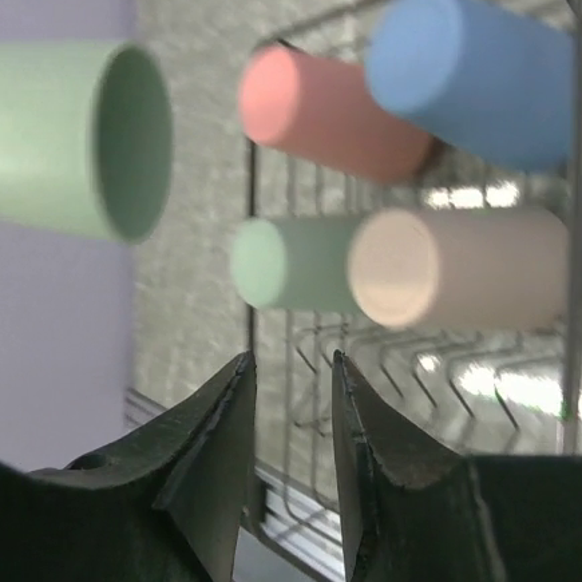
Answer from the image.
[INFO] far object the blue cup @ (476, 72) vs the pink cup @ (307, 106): the pink cup
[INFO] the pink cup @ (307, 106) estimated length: 149 mm
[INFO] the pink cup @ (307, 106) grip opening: 68 mm
